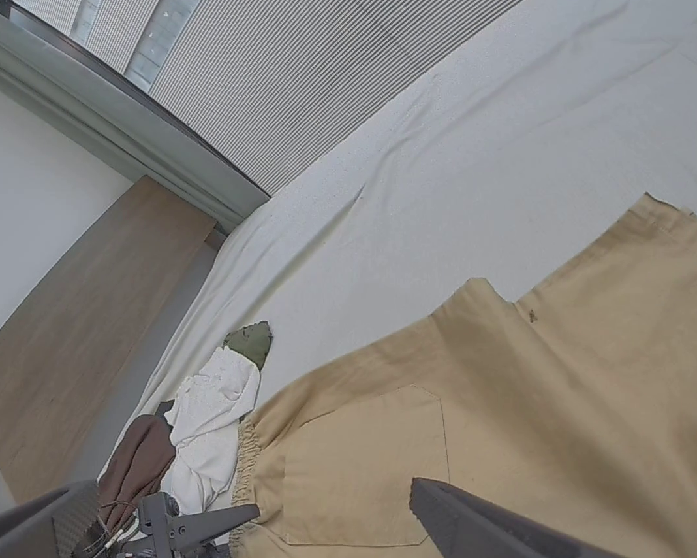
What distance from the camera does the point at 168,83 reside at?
1127 mm

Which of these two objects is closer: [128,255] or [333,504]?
[333,504]

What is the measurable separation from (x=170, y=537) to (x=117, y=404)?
842mm

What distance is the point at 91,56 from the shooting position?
1.010 metres

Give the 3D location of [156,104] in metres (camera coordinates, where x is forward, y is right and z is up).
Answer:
(1.172, -0.738, 0.743)

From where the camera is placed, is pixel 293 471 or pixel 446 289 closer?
pixel 293 471

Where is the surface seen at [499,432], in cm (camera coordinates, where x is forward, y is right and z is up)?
(21.6, 10.7, -9.9)

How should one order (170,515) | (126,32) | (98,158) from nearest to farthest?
(170,515), (126,32), (98,158)

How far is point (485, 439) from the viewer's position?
0.723 ft

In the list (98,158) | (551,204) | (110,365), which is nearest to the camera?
(551,204)

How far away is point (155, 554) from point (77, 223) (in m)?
1.271

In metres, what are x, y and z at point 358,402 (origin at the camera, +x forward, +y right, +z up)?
(0.295, 0.012, -0.108)

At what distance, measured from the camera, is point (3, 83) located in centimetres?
86.4

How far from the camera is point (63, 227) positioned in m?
0.958

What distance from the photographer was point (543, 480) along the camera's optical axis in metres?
0.177

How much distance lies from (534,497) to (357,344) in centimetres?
24.0

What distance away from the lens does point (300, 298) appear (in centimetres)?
55.3

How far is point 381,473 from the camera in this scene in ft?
0.746

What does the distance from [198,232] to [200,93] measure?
1.856 feet

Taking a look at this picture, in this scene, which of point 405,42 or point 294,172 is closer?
point 405,42

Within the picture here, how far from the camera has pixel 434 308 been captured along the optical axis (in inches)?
13.37

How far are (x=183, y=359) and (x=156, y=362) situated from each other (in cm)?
26.3

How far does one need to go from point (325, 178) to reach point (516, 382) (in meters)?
0.791
